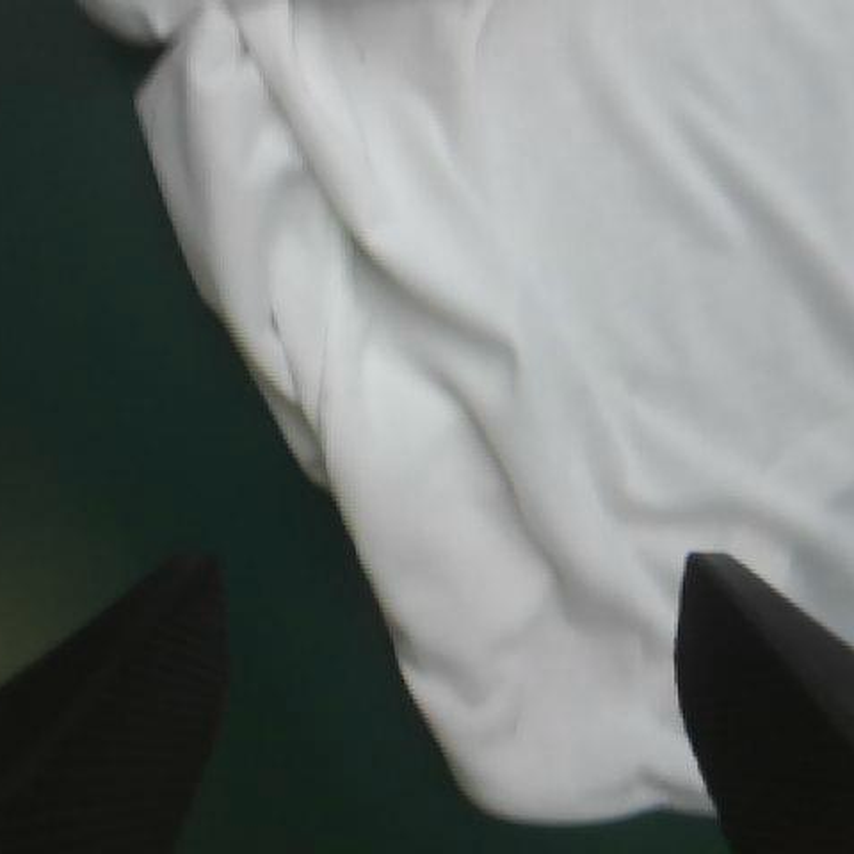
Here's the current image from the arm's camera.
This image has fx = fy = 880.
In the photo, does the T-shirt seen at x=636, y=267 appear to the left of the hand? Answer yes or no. no
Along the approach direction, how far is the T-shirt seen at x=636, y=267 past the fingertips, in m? The T-shirt seen at x=636, y=267: 0.192m.
